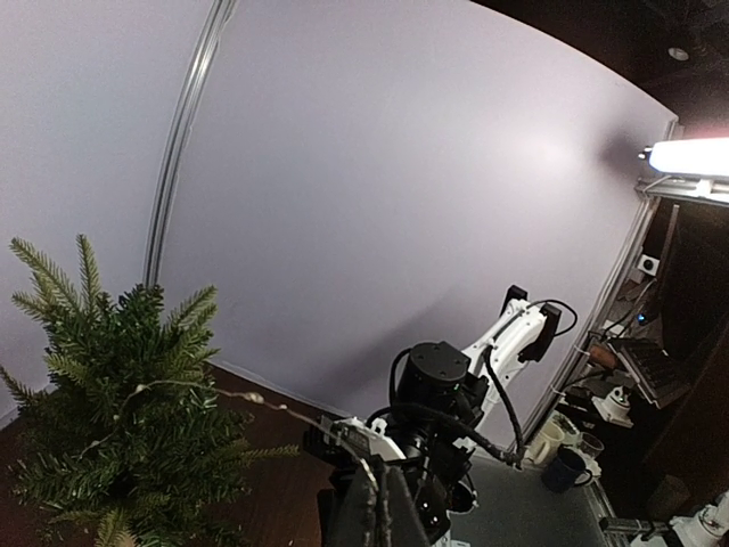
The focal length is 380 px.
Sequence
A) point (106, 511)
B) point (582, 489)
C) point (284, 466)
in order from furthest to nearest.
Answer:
1. point (582, 489)
2. point (284, 466)
3. point (106, 511)

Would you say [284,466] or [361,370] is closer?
[284,466]

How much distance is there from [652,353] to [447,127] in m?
0.720

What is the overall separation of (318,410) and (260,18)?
2.900ft

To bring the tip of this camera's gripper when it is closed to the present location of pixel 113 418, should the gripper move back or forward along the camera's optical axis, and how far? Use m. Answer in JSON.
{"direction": "forward", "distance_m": 0.128}

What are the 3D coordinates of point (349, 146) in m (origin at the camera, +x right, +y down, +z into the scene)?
(-0.050, -0.279, 0.735)

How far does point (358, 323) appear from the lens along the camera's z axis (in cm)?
83.9

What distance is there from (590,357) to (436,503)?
675 mm

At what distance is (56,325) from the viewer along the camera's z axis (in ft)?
0.690

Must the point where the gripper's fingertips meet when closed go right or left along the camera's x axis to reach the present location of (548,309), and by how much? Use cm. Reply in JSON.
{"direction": "right", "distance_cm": 26.1}

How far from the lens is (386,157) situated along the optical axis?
2.409ft

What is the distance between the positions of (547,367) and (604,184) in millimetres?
434

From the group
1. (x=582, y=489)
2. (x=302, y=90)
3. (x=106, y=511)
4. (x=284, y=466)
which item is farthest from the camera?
(x=582, y=489)

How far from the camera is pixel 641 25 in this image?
1.786 meters

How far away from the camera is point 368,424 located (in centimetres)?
29.8

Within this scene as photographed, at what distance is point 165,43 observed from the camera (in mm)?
575

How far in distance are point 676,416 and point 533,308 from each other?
2.984m

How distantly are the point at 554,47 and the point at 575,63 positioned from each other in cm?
5.6

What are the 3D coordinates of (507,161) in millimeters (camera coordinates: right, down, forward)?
(267, -249, 710)

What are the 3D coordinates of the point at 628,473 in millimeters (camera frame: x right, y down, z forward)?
(2008, 1484, 2326)

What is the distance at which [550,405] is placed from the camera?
828 millimetres

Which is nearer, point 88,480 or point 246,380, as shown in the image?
point 88,480

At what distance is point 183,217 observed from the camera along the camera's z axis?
81.1cm

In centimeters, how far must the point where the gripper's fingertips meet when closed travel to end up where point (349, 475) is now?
24.6

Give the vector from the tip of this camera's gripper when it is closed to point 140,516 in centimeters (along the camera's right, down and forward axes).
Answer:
(-18.7, 13.1, 13.5)

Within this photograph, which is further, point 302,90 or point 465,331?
point 465,331

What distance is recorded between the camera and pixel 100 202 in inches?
23.39
